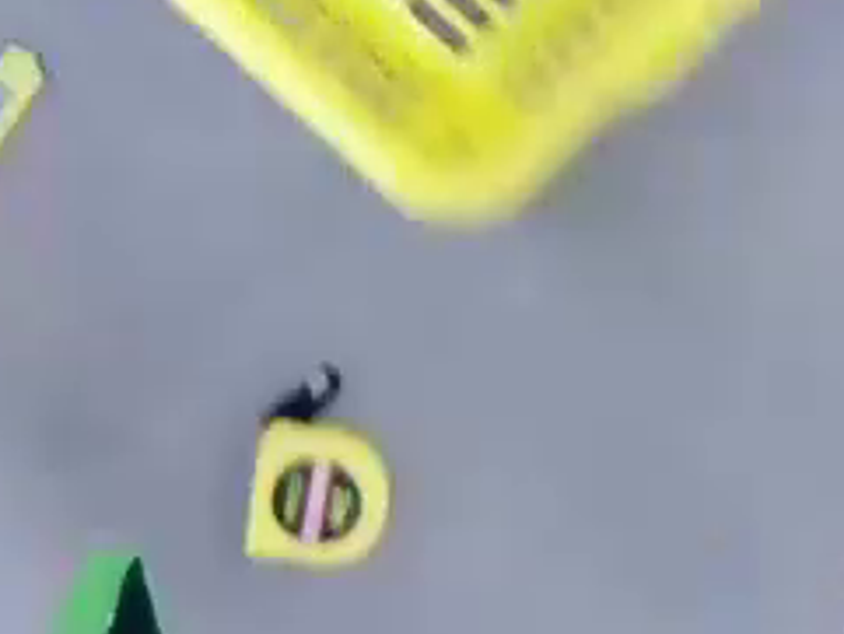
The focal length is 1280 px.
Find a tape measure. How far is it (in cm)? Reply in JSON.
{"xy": [316, 492], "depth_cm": 55.7}
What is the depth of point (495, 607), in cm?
56.1
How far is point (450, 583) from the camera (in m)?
0.564
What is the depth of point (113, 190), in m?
0.578
